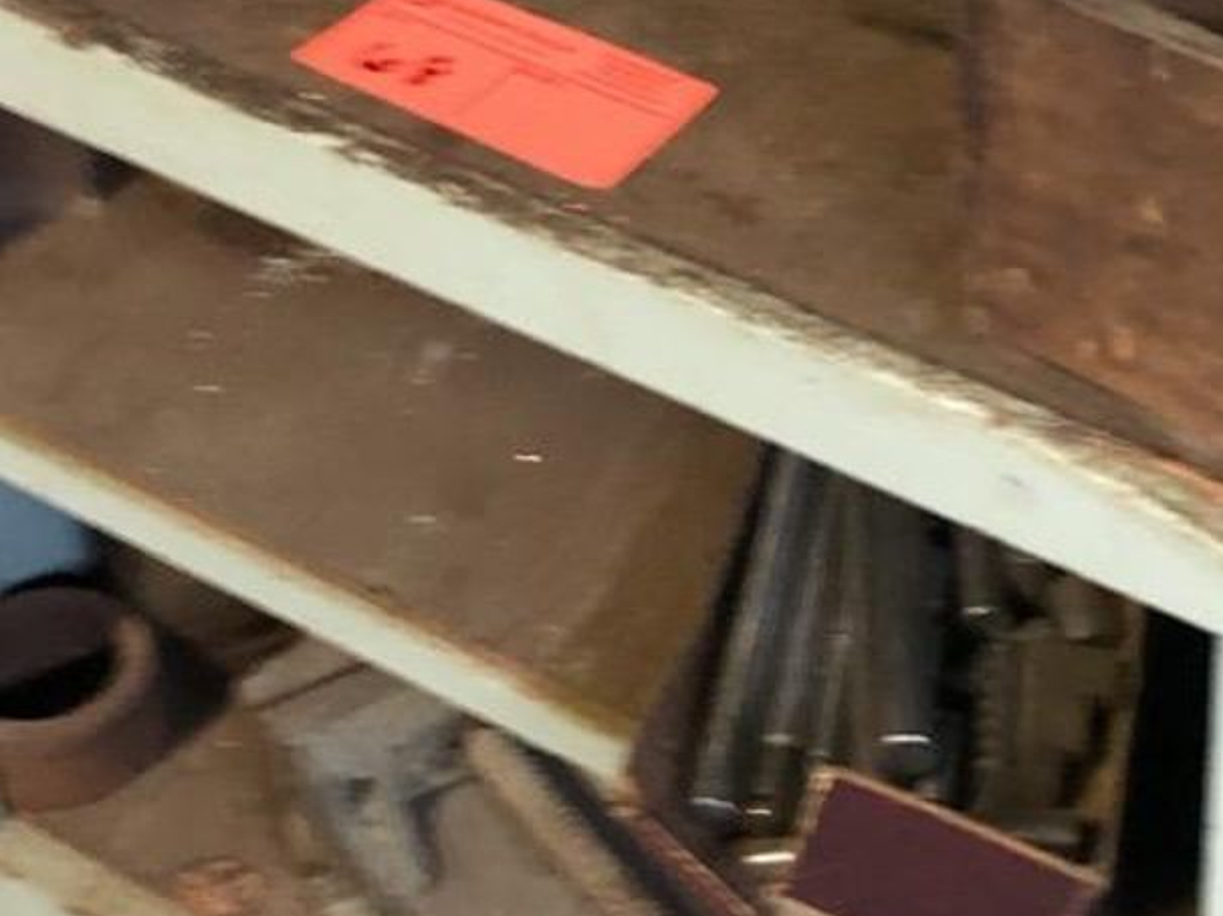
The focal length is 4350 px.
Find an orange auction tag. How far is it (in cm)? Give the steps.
Location: (509, 77)
Endpoints: (331, 25), (683, 128)
Apparent span = √((683 − 331)² + (128 − 25)²) = 367 px
Actual span ≈ 11.1 cm
Depth = focal length × actual span ÷ apparent span = 4350 × 11.1 ÷ 367 = 131.6 cm
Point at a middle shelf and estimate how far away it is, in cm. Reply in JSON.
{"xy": [378, 481], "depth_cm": 156.1}
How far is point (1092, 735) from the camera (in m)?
1.42
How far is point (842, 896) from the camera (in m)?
1.33
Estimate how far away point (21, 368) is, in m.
1.60
